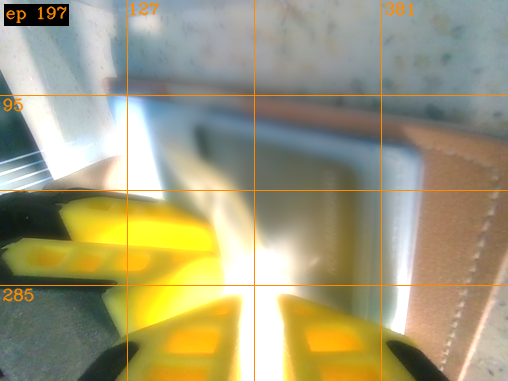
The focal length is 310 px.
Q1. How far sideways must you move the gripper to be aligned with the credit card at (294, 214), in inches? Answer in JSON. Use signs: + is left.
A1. {"left_in": -0.3}

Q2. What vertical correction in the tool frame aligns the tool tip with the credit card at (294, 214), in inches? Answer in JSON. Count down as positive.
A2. {"down_in": -1.3}

